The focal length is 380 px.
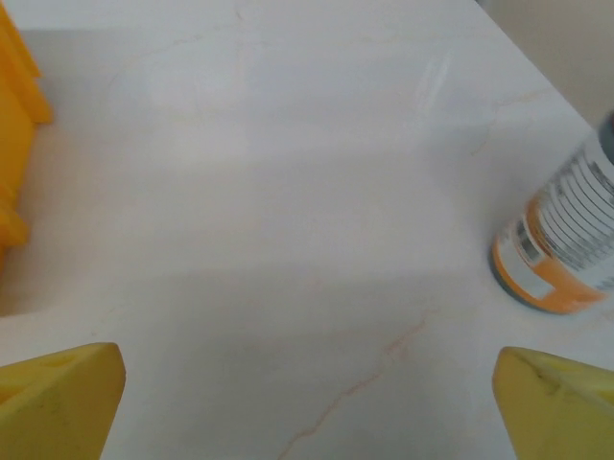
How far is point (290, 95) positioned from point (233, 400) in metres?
0.20

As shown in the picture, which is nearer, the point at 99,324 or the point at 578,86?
the point at 99,324

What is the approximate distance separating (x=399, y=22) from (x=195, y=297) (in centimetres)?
31.6

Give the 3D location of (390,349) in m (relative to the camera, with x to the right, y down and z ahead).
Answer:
(0.038, 0.053, 0.168)

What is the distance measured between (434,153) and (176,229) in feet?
0.55

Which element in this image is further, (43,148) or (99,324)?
(43,148)

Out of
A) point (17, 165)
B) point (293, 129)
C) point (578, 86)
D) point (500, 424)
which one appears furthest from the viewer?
point (578, 86)

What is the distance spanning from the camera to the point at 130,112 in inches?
9.57

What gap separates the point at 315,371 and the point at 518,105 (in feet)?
0.84

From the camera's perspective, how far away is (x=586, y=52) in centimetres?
31.7

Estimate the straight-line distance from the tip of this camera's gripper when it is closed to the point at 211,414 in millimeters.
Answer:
76

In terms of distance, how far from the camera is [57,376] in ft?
0.24

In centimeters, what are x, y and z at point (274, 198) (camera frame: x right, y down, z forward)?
(-1.7, -1.7, 21.2)

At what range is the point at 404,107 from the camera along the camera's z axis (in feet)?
0.89

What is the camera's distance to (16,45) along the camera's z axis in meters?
0.19

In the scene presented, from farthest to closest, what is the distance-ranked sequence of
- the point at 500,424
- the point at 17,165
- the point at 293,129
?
1. the point at 293,129
2. the point at 17,165
3. the point at 500,424

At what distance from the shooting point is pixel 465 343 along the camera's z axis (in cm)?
17.3

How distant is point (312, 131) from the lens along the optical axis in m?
0.25

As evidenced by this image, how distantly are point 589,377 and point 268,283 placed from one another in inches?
5.14

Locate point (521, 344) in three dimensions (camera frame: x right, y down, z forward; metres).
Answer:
(0.101, 0.054, 0.175)

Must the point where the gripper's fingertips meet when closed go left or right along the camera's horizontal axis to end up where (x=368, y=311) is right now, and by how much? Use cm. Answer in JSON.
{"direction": "right", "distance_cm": 2.9}

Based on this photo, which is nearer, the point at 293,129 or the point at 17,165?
the point at 17,165

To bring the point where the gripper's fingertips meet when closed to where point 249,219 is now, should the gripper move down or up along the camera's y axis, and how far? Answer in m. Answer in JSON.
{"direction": "up", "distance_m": 0.039}

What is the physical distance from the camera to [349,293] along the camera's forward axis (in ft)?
0.60

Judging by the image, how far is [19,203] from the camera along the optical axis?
19.5cm

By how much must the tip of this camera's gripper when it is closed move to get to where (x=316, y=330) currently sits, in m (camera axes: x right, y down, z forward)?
(0.004, 0.012, 0.076)

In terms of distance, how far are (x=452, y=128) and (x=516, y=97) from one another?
0.08 m
